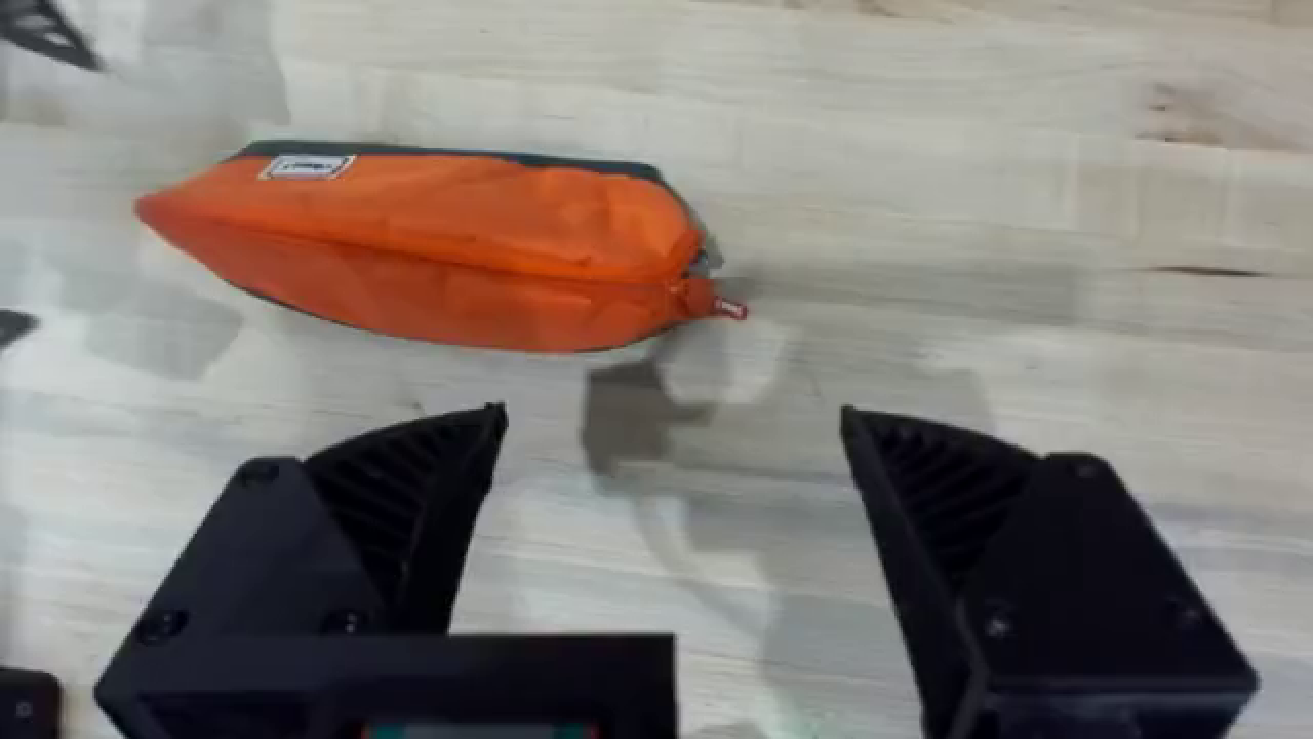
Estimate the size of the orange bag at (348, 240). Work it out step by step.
True size ≈ 22.8 cm
Edges: (153, 227), (691, 263)
Apparent size = √((691 − 153)² + (263 − 227)²) = 539 px
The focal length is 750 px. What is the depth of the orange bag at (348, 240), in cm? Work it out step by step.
Distance = focal length × true size ÷ apparent size = 750 × 22.8 ÷ 539 = 31.7 cm
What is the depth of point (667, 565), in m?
0.376
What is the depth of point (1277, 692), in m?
0.360
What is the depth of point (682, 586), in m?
0.376
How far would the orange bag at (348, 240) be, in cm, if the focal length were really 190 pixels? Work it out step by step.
Distance = focal length × true size ÷ apparent size = 190 × 22.8 ÷ 539 = 8.0 cm
